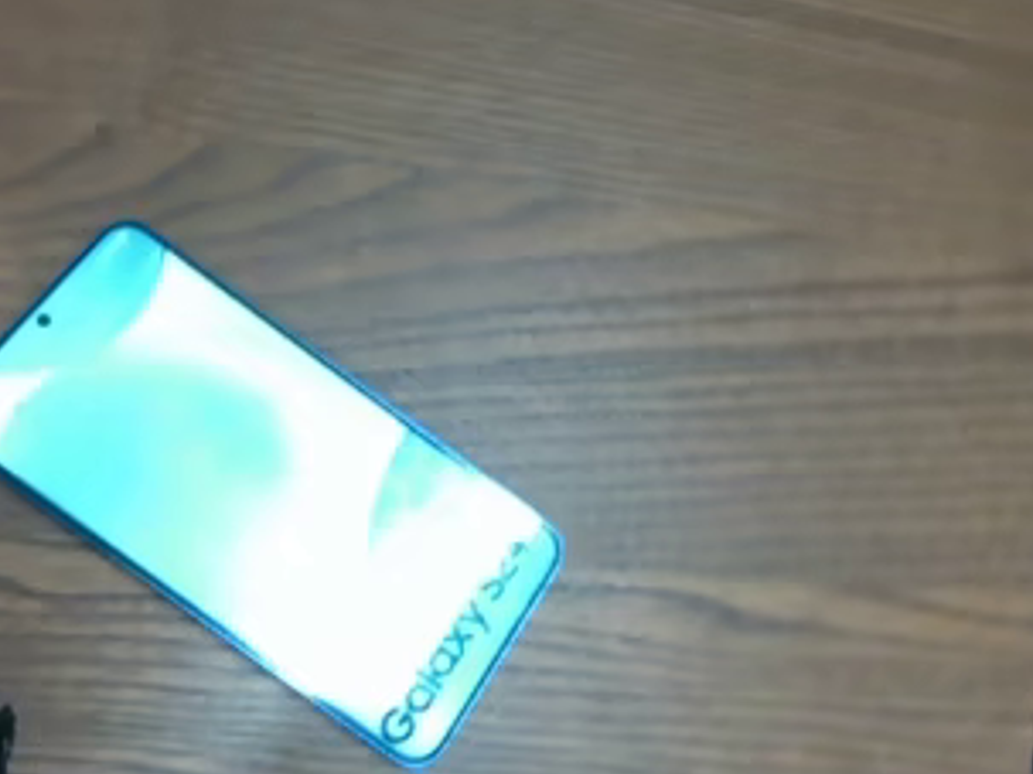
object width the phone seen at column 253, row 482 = 7.3cm
